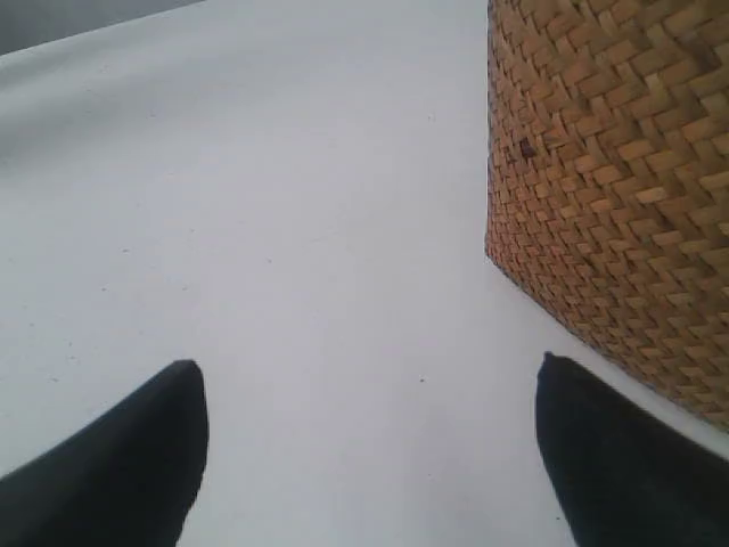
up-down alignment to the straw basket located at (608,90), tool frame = up 6 centimeters
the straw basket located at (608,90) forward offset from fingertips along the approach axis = 6 centimeters
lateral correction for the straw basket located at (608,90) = right
